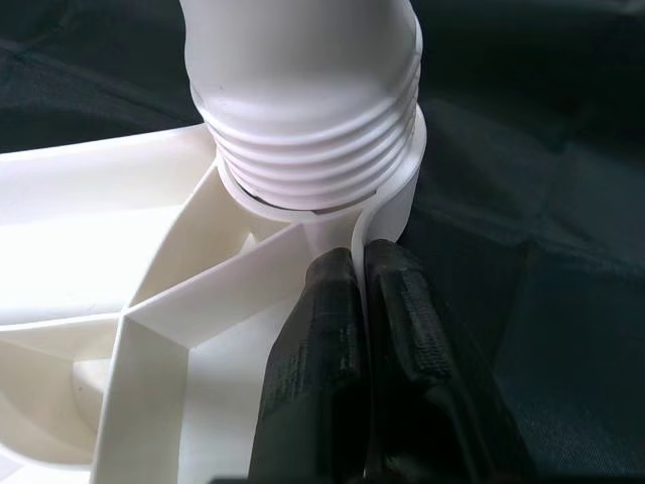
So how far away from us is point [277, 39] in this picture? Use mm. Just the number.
72
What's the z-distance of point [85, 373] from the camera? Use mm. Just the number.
152
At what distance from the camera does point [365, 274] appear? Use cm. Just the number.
7.9
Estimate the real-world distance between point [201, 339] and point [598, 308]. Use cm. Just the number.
12.9
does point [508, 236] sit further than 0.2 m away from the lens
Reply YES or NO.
NO
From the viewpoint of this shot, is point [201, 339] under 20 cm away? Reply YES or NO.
YES
